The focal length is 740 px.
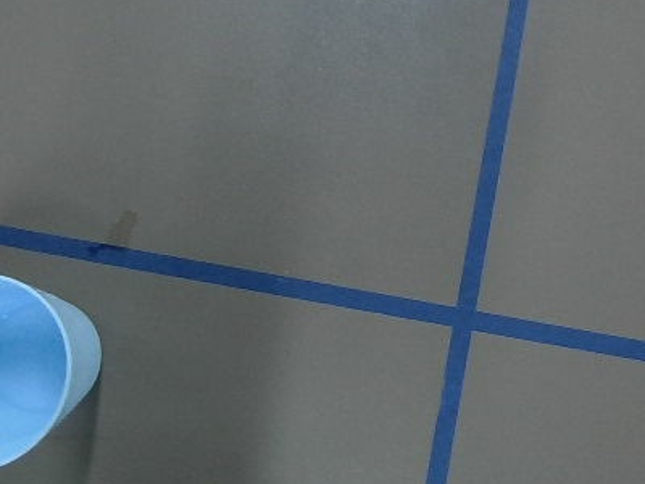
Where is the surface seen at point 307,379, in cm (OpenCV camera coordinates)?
(-0.8, 6.8, 37.0)

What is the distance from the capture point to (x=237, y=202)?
1.231ft

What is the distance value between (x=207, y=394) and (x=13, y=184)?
144 mm

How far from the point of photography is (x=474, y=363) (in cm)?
37.3

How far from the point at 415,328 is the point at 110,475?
0.166 m

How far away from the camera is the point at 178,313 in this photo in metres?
0.371

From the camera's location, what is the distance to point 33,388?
1.203ft

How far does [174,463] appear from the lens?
1.202ft

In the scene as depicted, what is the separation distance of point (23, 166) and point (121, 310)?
0.292 feet

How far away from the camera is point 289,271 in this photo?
1.225 feet

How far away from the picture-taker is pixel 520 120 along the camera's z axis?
38.0 cm

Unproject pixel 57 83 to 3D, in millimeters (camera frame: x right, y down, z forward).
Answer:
(-136, -82, 377)

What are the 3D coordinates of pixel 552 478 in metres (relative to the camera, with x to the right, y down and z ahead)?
(0.113, 0.116, 0.370)

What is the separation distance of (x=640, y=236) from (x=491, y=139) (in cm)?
8.9

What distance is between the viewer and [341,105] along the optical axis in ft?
1.243

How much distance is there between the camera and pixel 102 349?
1.206 ft

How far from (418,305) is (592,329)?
0.287 ft

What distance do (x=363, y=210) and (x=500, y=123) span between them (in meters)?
0.083
